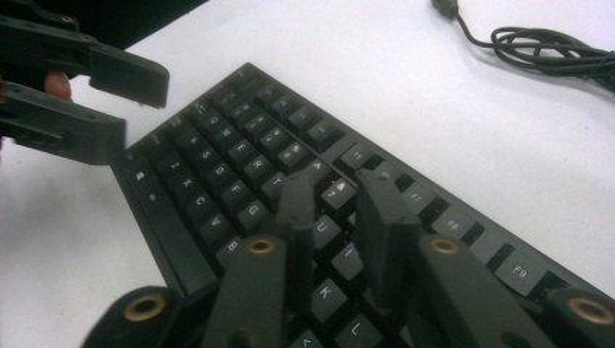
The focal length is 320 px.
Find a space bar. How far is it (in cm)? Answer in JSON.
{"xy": [190, 267], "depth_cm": 15.4}
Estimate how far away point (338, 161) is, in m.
0.167
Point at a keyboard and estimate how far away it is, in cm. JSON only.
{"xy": [203, 171], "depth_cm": 18.8}
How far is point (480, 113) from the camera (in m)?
0.191
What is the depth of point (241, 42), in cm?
30.8
